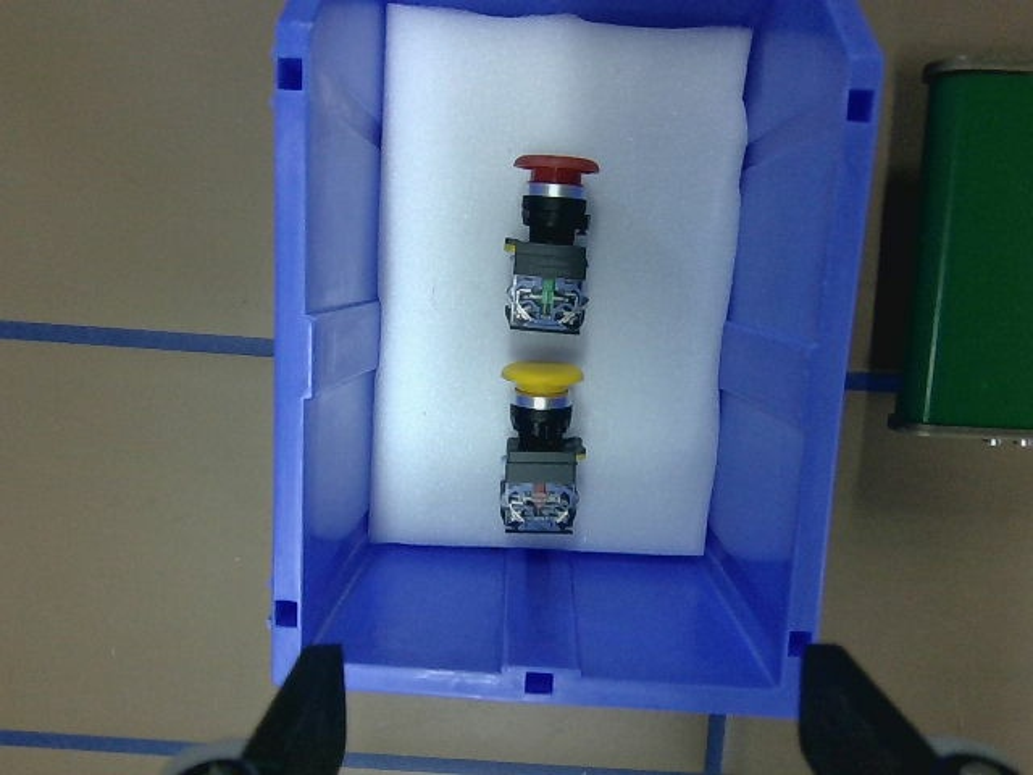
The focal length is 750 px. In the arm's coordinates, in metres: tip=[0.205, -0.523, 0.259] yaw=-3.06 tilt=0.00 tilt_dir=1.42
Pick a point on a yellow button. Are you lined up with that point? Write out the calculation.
Yellow button: pixel (536, 378)
Where the gripper would land: (550, 465)
Error right in the picture ≈ -0.006 m
Error up in the picture ≈ 0.042 m
Picture right, in the arm's axes = (cos(yaw), sin(yaw)) = (cos(-3.06), sin(-3.06)) = (-0.997, -0.082)
Picture up, in the arm's axes = (-sin(yaw), cos(yaw)) = (0.082, -0.997)
Move = error right × picture right + error up × picture up = -0.006 × (-0.997, -0.082) + 0.042 × (0.082, -0.997) = (0.009, -0.041) m
New position = tip + move = (0.205, -0.523) + (0.009, -0.041) = (0.214, -0.564) m
Distance to move = √(0.009² + (-0.041)²) = 0.042 m
Lined up (within 0.02 m)? 0.042 ≥ 0.02, so no
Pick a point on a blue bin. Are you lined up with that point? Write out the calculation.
Blue bin: pixel (704, 633)
Where the gripper would land: (550, 465)
Error right in the picture ≈ 0.065 m
Error up in the picture ≈ -0.067 m
Picture right, in the arm's axes = (cos(yaw), sin(yaw)) = (cos(-3.06), sin(-3.06)) = (-0.997, -0.082)
Picture up, in the arm's axes = (-sin(yaw), cos(yaw)) = (0.082, -0.997)
Move = error right × picture right + error up × picture up = 0.065 × (-0.997, -0.082) + (-0.067) × (0.082, -0.997) = (-0.070, 0.061) m
New position = tip + move = (0.205, -0.523) + (-0.070, 0.061) = (0.135, -0.462) m
Distance to move = √((-0.070)² + 0.061²) = 0.093 m
Lined up (within 0.02 m)? 0.093 ≥ 0.02, so no
